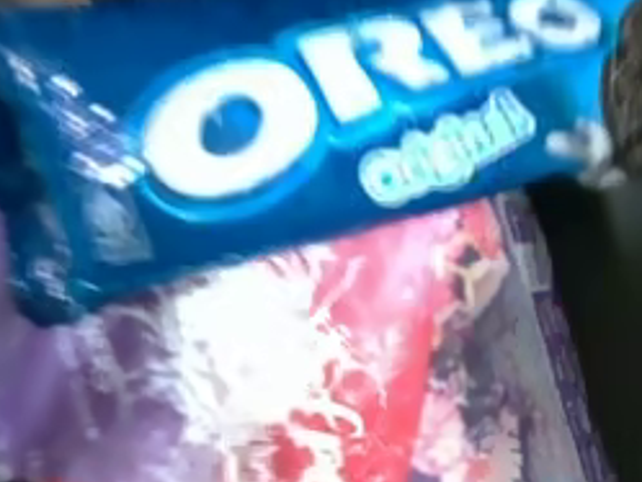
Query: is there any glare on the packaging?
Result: Yes, strong glare
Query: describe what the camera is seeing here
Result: A blurry close-up of two shiny packages. A blue Oreo Original pack lies across the top, and below it is a glossy plastic package in purple, pink and red with strong white glare. The area on the right is dark.
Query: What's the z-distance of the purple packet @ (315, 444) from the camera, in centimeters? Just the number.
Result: 16.1
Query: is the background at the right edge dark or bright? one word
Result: Dark
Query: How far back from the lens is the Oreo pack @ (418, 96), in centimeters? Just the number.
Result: 14.6
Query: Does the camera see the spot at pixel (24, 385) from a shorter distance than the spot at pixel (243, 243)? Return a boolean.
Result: false
